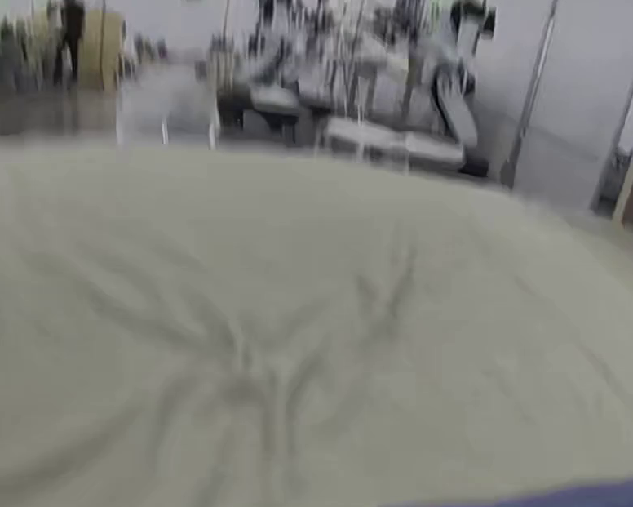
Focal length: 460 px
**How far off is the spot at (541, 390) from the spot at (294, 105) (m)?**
3.81 m.

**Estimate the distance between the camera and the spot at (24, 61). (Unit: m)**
5.26 m.

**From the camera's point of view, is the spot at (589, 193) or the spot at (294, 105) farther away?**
The spot at (294, 105).

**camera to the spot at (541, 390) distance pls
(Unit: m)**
0.37 m.

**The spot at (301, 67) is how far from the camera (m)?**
5.19 m.

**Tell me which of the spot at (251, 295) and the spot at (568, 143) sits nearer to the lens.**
The spot at (251, 295).

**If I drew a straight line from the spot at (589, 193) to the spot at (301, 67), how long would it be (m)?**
3.51 m.

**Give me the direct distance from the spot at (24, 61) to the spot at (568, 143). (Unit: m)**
6.33 m.

